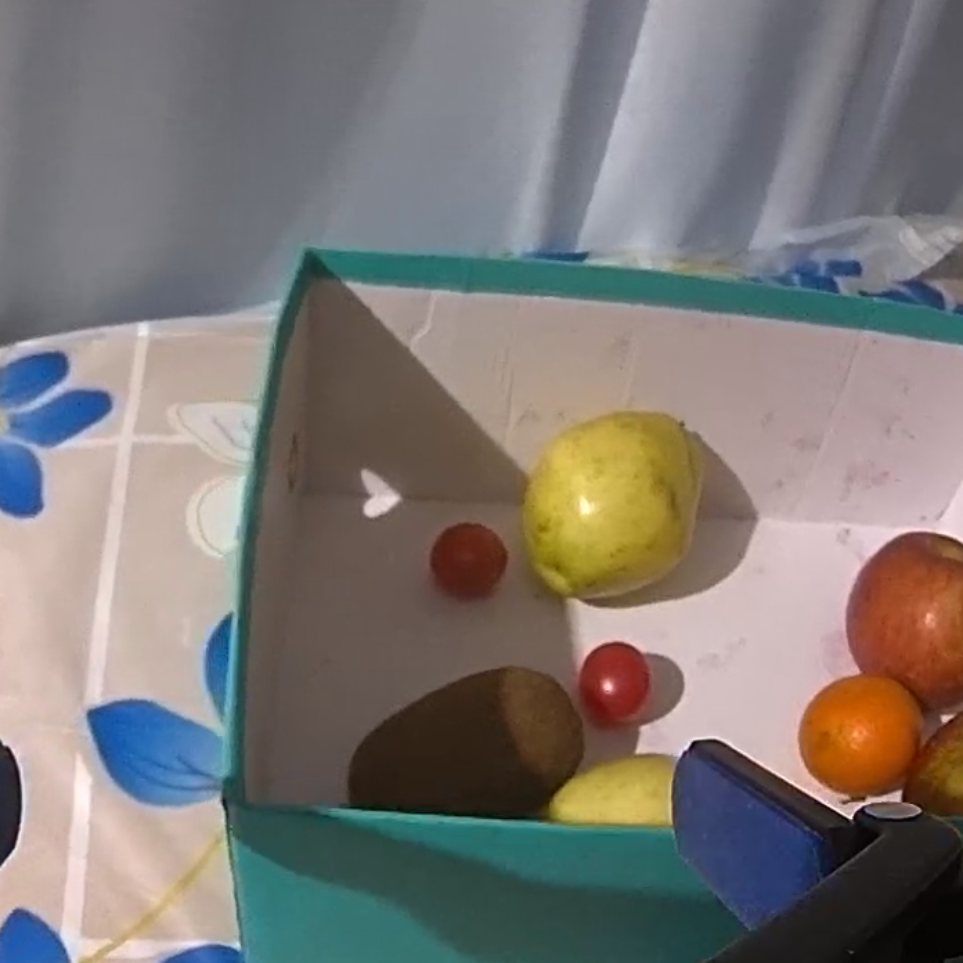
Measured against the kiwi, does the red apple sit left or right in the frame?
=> right
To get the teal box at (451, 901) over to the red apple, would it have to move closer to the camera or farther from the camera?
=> farther
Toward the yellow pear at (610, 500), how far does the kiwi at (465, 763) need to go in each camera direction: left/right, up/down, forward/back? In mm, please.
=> 54 to the right, 72 up, 55 forward
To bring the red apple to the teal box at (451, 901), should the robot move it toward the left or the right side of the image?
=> left
